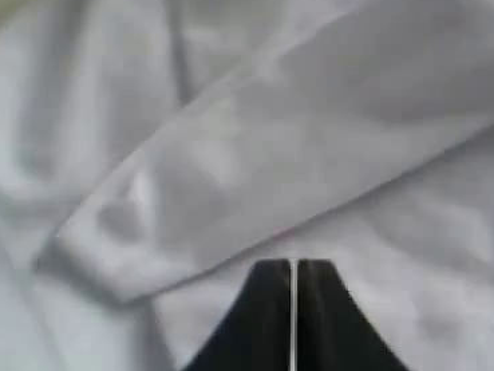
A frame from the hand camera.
(1) Tell me how far the end effector's fingertips are from the folded-over sleeve near [308, 129].
Solution: About 3.3 in.
